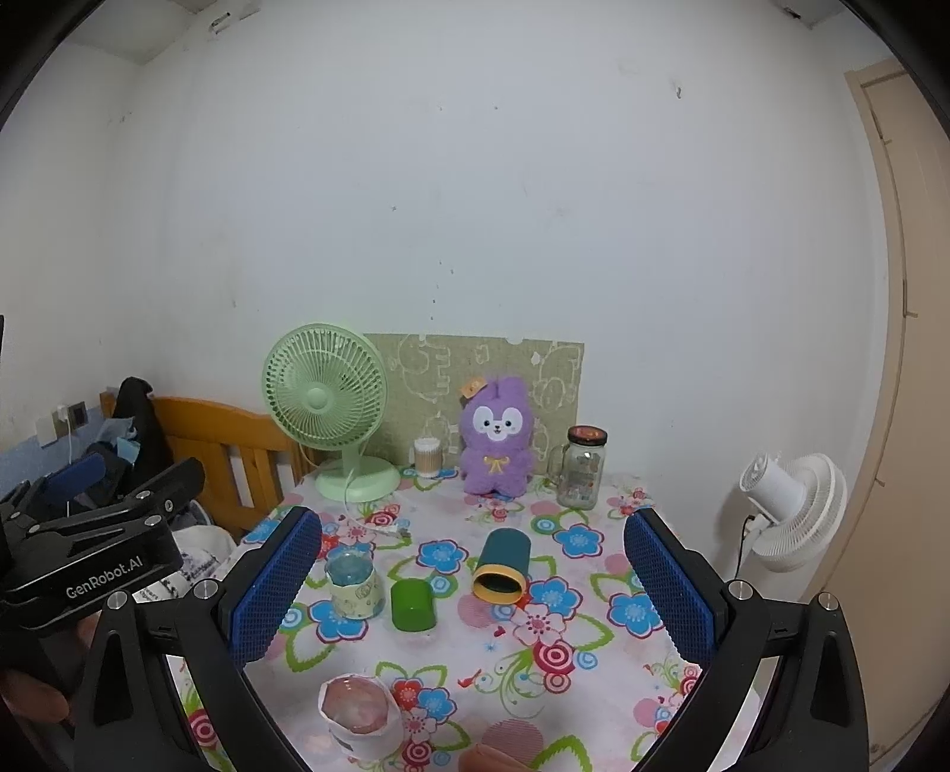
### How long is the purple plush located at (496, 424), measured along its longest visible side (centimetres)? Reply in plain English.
Approximately 21.0 centimeters.

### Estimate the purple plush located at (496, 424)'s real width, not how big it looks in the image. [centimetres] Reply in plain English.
About 12.8 centimeters, judging by the image.

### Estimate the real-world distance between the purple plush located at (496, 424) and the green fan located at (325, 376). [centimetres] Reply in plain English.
Somewhere around 31.4 centimeters.

